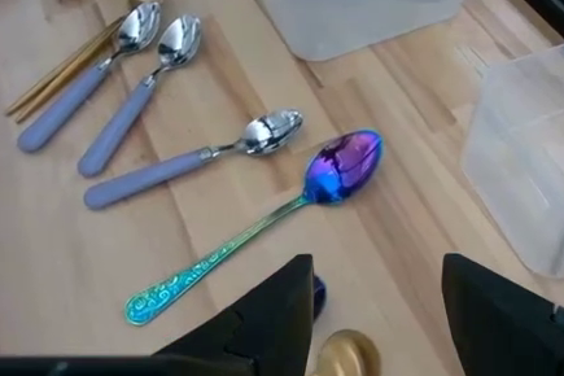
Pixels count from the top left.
| gripper approach offset of the silver spoon at (271, 130) | 21.9 cm |
| end effector tip to the pale bluish spoon handle at (156, 298) distance | 21.1 cm |
| gripper-frame up/down to the gold spoon at (349, 364) | down: 12.0 cm |
| lateral move to align with the gold spoon at (349, 364) | left: 0.8 cm |
| range to the purple spoon at (342, 166) from gripper tips | 19.2 cm |
| left or right from the jaws to the silver spoon at (271, 130) | left |
